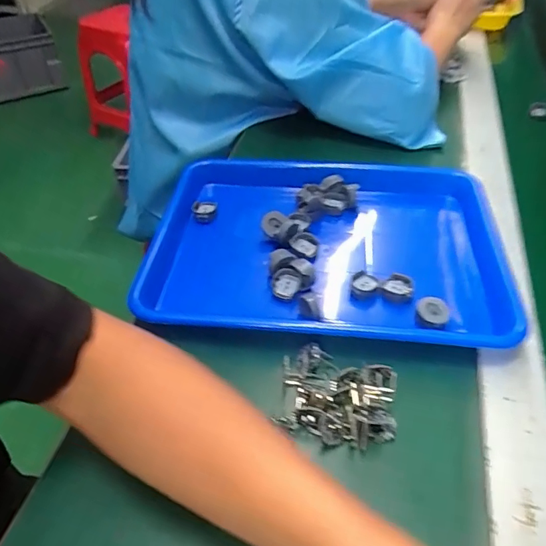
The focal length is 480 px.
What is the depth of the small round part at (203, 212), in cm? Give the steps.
Opposite edges: (191, 209), (217, 209)
True size ~ 2.8 cm
Size in the image = 217 - 191 = 26 px
Depth = focal length * true size / size in the image = 480 * 2.8 / 26 = 51.7 cm
